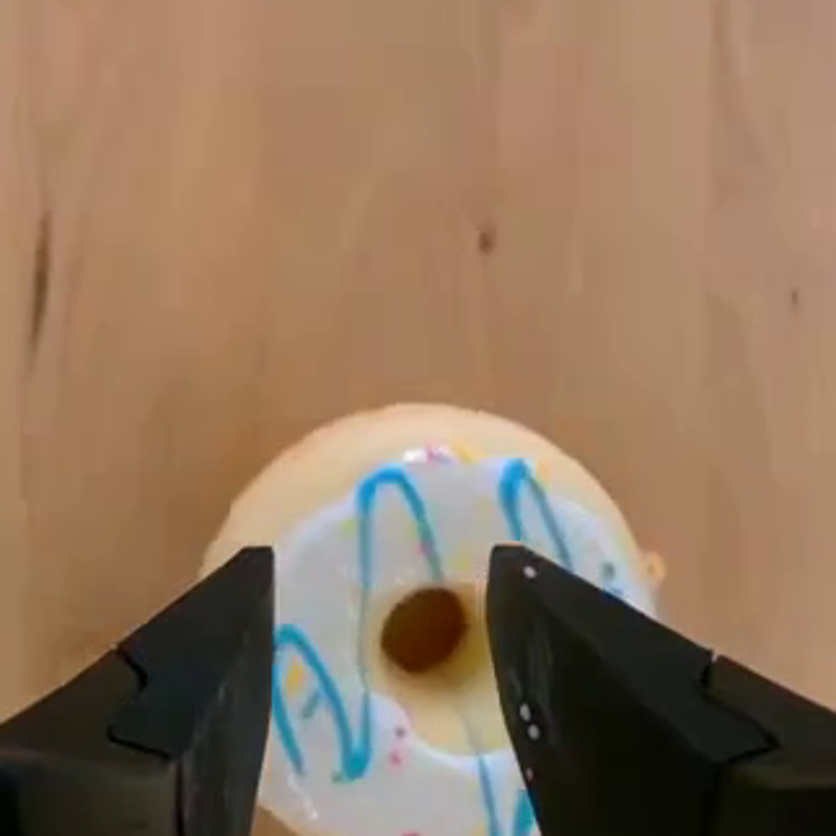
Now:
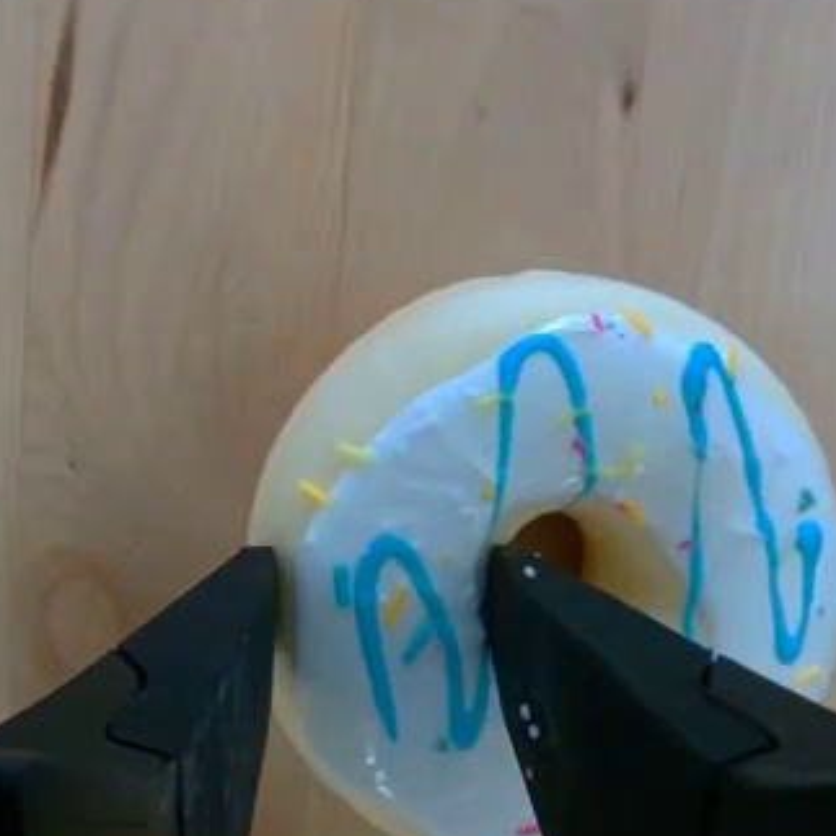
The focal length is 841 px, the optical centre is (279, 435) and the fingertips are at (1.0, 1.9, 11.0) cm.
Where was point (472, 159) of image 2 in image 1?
[360, 299]
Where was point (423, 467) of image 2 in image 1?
[308, 565]
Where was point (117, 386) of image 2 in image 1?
[96, 495]
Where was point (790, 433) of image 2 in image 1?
[597, 520]
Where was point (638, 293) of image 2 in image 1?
[475, 418]
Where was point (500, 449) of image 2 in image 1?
[363, 558]
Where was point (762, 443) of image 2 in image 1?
[570, 534]
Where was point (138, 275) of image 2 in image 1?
[107, 410]
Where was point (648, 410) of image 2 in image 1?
[476, 516]
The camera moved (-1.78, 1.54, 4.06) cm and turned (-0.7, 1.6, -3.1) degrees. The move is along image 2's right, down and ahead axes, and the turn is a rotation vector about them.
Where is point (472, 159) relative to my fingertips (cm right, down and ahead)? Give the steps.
Same point in image 1: (360, 299)
Lens distortion: small
Without the rotation = (360, 299) rotated by (0.7, -1.6, 3.1) degrees = (344, 293)
Disparity in y = 293 − 159 = 134 px
Pixels from centre = 293 − 435 = -142 px
Depth = (focal length × move down − pixels from centre × move ahead) ÷ disparity = (841 × 1.54 − (-142) × 4.06) ÷ 134 = (1295.14 − (-576.52)) ÷ 134 = 1871.66 ÷ 134 = 14.0 cm
Right of the camera = (x − centre x) × depth ÷ focal length = (472 − 279) × 14.0 ÷ 841 = 3.2 cm
Down from the camera = (y − centre y) × depth ÷ focal length = (159 − 435) × 14.0 ÷ 841 = -4.6 cm
From the fingertips = (right, down, depth) − fingertips = (3.2, -4.6, 14.0) − (1.0, 1.9, 11.0) = (2.2, -6.5, 3.0) cm
If I closed now, would that point be between the fingertips? no
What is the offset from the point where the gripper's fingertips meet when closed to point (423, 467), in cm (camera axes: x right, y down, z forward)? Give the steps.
Same point in image 1: (308, 565)
Lens distortion: small
Without the rotation = (308, 565) rotated by (0.7, -1.6, 3.1) degrees = (278, 555)
Disparity in x = 278 − 423 = -145 px
Pixels from centre = 278 − 279 = -1 px
Depth = (focal length × move right − pixels from centre × move ahead) ÷ disparity = (841 × (-1.78) − (-1) × 4.06) ÷ (-145) = (-1496.98 − (-4.06)) ÷ (-145) = -1492.92 ÷ (-145) = 10.3 cm
Right of the camera = (x − centre x) × depth ÷ focal length = (423 − 279) × 10.3 ÷ 841 = 1.8 cm
Down from the camera = (y − centre y) × depth ÷ focal length = (467 − 435) × 10.3 ÷ 841 = 0.4 cm
From the fingertips = (right, down, depth) − fingertips = (1.8, 0.4, 10.3) − (1.0, 1.9, 11.0) = (0.8, -1.5, -0.7) cm
If I closed now, would that point be between the fingertips? maybe
